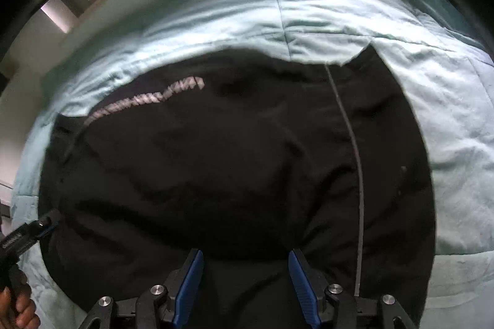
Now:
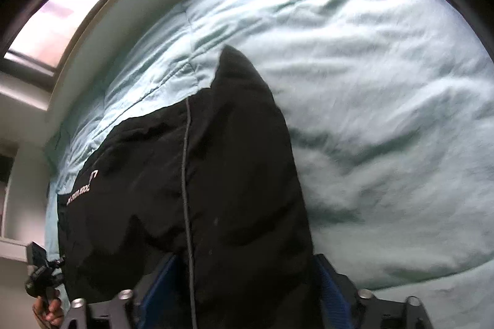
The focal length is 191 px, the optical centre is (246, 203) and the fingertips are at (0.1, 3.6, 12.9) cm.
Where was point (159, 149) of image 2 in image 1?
[298, 93]
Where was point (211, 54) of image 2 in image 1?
[313, 38]
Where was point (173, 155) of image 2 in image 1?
[326, 104]
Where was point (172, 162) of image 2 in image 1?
[328, 110]
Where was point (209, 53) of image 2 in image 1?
[310, 36]
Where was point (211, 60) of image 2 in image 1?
[313, 43]
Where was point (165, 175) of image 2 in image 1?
[322, 118]
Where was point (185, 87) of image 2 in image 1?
[276, 52]
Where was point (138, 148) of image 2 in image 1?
[266, 81]
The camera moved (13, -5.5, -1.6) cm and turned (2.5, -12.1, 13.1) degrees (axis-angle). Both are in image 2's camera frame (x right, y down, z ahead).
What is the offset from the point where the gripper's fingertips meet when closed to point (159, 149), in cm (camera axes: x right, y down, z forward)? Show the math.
Match in image 1: (298, 93)
Lens distortion: too large to triangulate
Depth ~ 15.1 cm
Right of the camera ~ -7.7 cm
Down from the camera ~ -4.8 cm
From the fingertips = (right, down, depth) - fingertips = (-7.7, -4.8, 15.1) - (0.1, 3.6, 12.9) = (-7.8, -8.4, 2.2) cm
If I closed now, would that point be between the fingertips? no
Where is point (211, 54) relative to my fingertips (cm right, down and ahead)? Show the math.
Match in image 1: (313, 38)
Lens distortion: too large to triangulate
Depth ~ 20.5 cm
Right of the camera ~ -4.9 cm
Down from the camera ~ -21.1 cm
From the fingertips = (right, down, depth) - fingertips = (-4.9, -21.1, 20.5) - (0.1, 3.6, 12.9) = (-5.0, -24.7, 7.6) cm
If I closed now, would that point be between the fingertips? no
